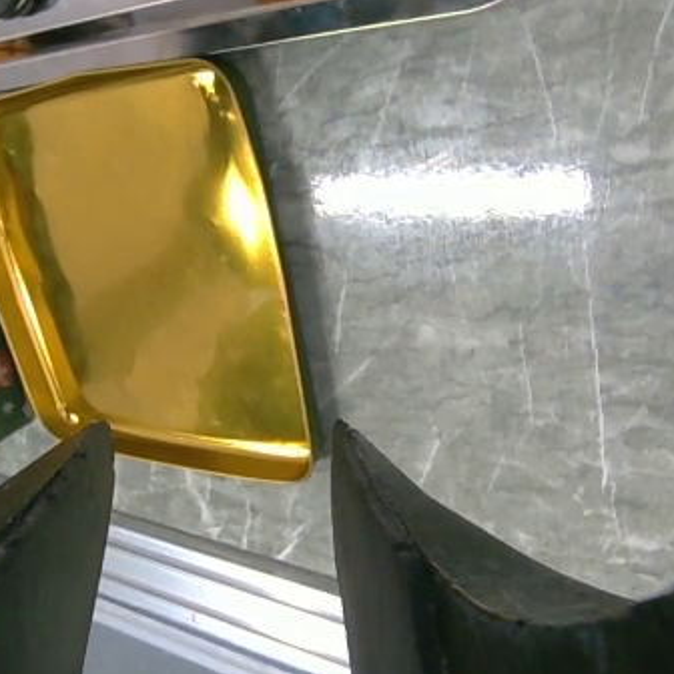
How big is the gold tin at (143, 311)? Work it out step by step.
Physical span ≈ 18.0 cm
Endpoints: (77, 77), (188, 467)
Span in pixels = √((188 − 77)² + (467 − 77)²) = 405 px
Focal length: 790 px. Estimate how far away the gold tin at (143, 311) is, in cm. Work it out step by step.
Distance = focal length × physical span / span in pixels = 790 × 18.0 / 405 = 35.1 cm
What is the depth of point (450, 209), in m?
0.26
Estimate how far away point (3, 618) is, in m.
0.09
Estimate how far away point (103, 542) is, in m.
0.14
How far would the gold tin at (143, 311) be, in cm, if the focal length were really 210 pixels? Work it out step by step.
Distance = focal length × physical span / span in pixels = 210 × 18.0 / 405 = 9.3 cm
